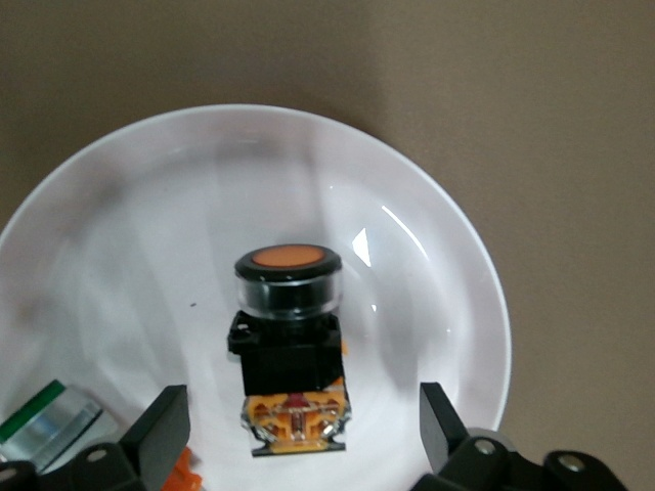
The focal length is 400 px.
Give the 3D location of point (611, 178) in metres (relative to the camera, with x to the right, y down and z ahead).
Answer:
(0.108, -0.026, 0.150)

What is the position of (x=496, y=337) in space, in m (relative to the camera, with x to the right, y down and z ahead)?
(0.061, 0.033, 0.144)

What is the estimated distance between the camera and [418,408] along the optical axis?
0.159 metres

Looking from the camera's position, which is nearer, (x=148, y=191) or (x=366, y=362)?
(x=148, y=191)

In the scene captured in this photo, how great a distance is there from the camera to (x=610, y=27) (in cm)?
13.9

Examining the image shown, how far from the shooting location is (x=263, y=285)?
0.394 feet

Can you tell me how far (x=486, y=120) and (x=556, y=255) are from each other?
0.197 feet

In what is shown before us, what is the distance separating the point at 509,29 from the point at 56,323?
0.633 ft

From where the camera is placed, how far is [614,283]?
0.159 meters

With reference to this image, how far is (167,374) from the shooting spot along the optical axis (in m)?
0.152

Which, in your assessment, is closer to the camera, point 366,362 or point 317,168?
point 317,168

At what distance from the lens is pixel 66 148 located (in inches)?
5.39

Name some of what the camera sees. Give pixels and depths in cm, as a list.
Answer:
- pale pink plate [409,256]: 14.5 cm
- orange switch [290,317]: 12.2 cm

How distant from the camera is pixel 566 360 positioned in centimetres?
16.5

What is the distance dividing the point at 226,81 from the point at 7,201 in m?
0.089

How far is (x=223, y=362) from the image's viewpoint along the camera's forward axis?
6.01 inches

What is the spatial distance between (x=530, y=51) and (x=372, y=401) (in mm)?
143
